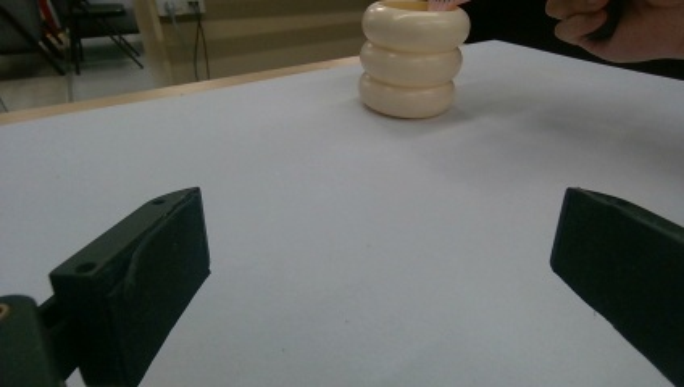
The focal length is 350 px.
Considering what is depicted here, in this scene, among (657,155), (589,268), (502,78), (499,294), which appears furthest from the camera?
(502,78)

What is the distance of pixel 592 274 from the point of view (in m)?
0.077

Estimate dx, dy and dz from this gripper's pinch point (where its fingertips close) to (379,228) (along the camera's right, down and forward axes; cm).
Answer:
(1.4, 2.0, 10.8)

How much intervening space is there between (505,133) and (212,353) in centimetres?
31.2

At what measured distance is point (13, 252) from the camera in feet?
0.627

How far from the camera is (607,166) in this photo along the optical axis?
291mm

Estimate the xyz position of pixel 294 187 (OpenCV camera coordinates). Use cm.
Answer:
(-3.4, -0.4, 25.2)

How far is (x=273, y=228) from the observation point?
21.6cm

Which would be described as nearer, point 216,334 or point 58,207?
point 216,334

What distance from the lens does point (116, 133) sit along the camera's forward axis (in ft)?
1.025

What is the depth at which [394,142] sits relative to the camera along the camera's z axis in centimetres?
31.5

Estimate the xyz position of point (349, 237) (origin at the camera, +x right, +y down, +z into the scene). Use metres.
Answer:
(0.004, 0.027, 0.212)

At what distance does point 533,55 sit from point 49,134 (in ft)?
2.176

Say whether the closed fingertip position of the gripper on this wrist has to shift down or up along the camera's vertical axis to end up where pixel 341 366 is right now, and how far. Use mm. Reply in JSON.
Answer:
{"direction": "down", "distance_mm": 71}

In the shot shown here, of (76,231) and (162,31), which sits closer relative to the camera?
(76,231)

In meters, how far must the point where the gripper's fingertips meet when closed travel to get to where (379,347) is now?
0.079

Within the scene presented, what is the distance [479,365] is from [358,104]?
0.299 meters

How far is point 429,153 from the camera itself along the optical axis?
300 millimetres

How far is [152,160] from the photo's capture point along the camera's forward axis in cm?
27.7

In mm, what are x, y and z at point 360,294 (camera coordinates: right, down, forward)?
(9, 51, 178)

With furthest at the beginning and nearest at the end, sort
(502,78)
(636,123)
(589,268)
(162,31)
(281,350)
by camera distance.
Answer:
(162,31) → (502,78) → (636,123) → (281,350) → (589,268)

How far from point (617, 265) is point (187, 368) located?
15.2 cm

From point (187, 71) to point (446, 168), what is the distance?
4.792 ft

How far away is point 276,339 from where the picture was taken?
0.512 ft

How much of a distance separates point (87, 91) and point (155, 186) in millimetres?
2654

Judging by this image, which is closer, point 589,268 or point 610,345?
point 589,268

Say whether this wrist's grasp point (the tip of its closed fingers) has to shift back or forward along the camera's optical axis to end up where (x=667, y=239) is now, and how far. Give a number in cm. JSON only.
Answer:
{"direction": "back", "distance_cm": 4.9}
